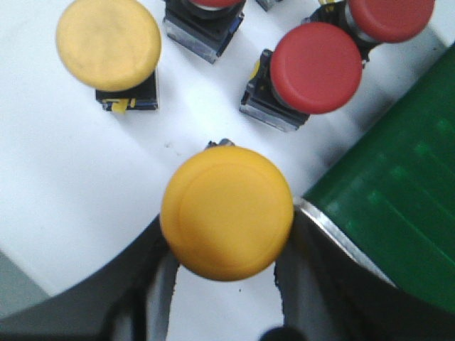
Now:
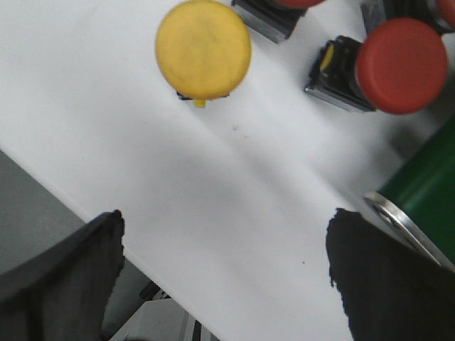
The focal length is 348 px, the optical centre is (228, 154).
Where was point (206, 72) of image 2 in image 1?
[109, 60]
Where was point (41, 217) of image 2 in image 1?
out of view
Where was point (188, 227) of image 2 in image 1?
[110, 255]
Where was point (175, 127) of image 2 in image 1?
[102, 143]
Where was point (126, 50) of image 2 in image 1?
[54, 62]
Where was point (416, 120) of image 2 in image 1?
[354, 144]
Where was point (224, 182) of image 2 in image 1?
[153, 204]
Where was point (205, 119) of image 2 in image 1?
[135, 135]
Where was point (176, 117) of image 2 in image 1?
[103, 132]
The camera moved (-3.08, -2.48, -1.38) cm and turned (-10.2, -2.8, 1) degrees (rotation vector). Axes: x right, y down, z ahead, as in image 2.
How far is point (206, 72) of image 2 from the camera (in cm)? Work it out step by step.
Same point in image 1: (109, 60)
Lens distortion: small
With the camera's turn undone = (109, 60) rotated by (10.2, 2.8, -1) degrees = (118, -6)
Disparity in x = 118 − 206 = -88 px
Pixels from centre = 118 − 228 = -110 px
Depth = (focal length × move right − pixels from centre × move ahead) ÷ disparity = (348 × (-3.08) − (-110) × (-1.38)) ÷ (-88) = (-1071.84 − 151.8) ÷ (-88) = -1223.64 ÷ (-88) = 13.9 cm
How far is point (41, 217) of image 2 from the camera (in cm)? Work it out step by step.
Same point in image 1: out of view, so can't triangulate
Estimated depth ≈ 98.0 cm
